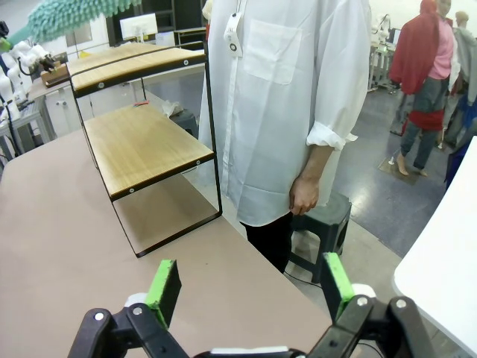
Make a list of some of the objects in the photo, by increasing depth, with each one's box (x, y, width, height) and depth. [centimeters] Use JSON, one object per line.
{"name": "teal fluffy duster", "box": [27, 0, 115, 43], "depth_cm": 36.3}
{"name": "white table", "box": [394, 138, 83, 219], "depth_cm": 42.7}
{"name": "white table", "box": [0, 131, 331, 227], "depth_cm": 50.1}
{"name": "dark green plastic stool", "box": [290, 191, 62, 92], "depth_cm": 114.4}
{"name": "mannequin", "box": [390, 0, 71, 177], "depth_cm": 150.0}
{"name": "red hoodie", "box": [389, 0, 50, 95], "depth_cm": 150.4}
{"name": "brown wooden box", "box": [40, 63, 29, 24], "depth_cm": 185.5}
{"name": "white monitor", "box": [120, 13, 38, 27], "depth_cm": 444.1}

